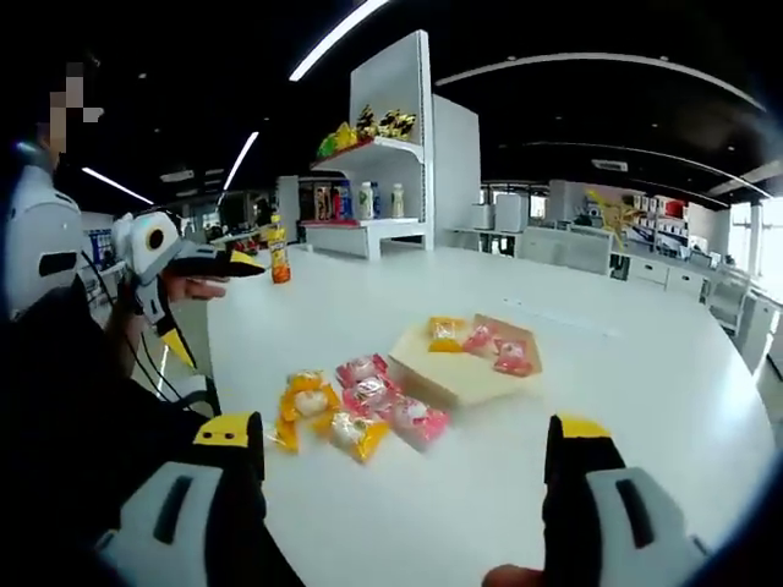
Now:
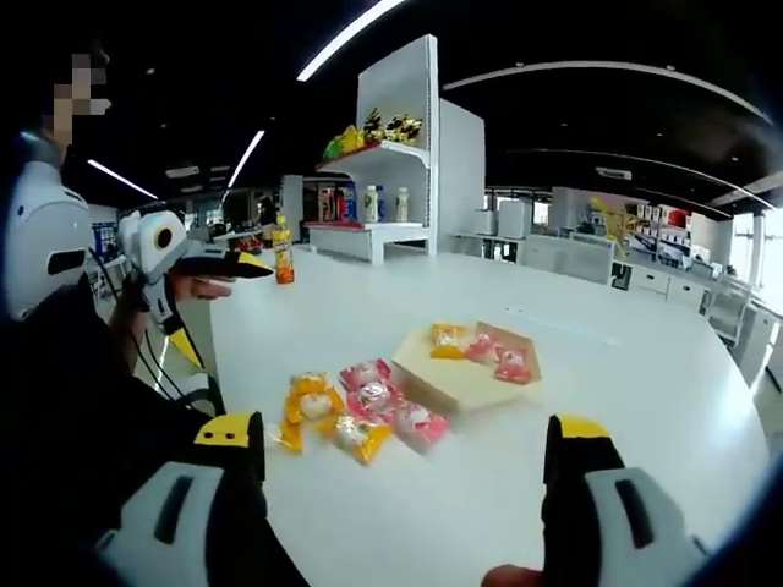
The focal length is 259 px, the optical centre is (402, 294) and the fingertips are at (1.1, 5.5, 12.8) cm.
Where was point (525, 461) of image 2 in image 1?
[525, 456]
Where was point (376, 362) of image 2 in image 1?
[372, 357]
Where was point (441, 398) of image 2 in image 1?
[439, 392]
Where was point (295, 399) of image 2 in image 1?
[290, 396]
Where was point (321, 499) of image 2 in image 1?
[317, 499]
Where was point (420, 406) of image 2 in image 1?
[417, 401]
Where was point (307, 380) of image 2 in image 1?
[302, 378]
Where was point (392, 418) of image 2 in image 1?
[389, 414]
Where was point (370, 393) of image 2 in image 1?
[366, 388]
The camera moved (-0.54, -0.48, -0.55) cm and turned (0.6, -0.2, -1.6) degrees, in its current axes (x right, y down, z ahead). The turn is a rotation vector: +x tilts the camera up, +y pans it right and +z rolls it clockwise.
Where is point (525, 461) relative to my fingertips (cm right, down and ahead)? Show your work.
In image 1: (525, 456)
Lens distortion: too large to triangulate
Depth by eye ≈ 19.4 cm
Right of the camera ≈ 12.1 cm
Down from the camera ≈ 16.5 cm
Offset = (right, down, depth) − fingertips = (12.1, 16.5, 19.4) − (1.1, 5.5, 12.8) = (11.0, 11.0, 6.6) cm
Between the fingers? no
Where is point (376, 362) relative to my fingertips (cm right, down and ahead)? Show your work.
In image 1: (372, 357)
Lens distortion: small
Without the rotation = (372, 357) rotated by (-0.6, 0.2, 1.6) degrees = (371, 359)
Parallax in x = 371 − 376 = -5 px, too small to triangulate
Depth by eye ≈ 34.1 cm
Right of the camera ≈ -3.6 cm
Down from the camera ≈ 9.3 cm
Offset = (right, down, depth) − fingertips = (-3.6, 9.3, 34.1) − (1.1, 5.5, 12.8) = (-4.7, 3.8, 21.3) cm
Between the fingers? no
